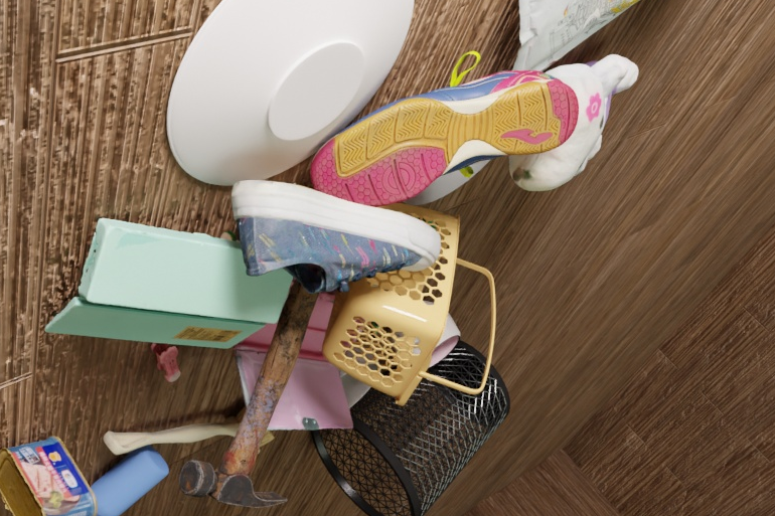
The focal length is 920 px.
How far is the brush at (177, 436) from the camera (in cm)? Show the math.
Edge pixels: (103, 441), (271, 433)
True size across the line of sight ≈ 19.8 cm
Apparent size = √((271 - 103)² + (441 - 433)²) = 168 px
Distance from the camera = focal length × true size / apparent size = 920 × 19.8 / 168 = 108.4 cm
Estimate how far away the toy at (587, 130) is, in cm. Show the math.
Edge pixels: (608, 55), (534, 191)
True size across the line of sight ≈ 16.1 cm
Apparent size = √((608 - 534)² + (191 - 55)²) = 155 px
Distance from the camera = focal length × true size / apparent size = 920 × 16.1 / 155 = 95.6 cm
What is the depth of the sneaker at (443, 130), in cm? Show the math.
Edge pixels: (311, 182), (573, 90)
True size across the line of sight ≈ 24.9 cm
Apparent size = √((573 - 311)² + (182 - 90)²) = 278 px
Distance from the camera = focal length × true size / apparent size = 920 × 24.9 / 278 = 82.4 cm
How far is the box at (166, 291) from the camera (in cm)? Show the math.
Edge pixels: (81, 275), (286, 297)
True size across the line of sight ≈ 17.5 cm
Apparent size = √((286 - 81)² + (297 - 275)²) = 206 px
Distance from the camera = focal length × true size / apparent size = 920 × 17.5 / 206 = 78.2 cm
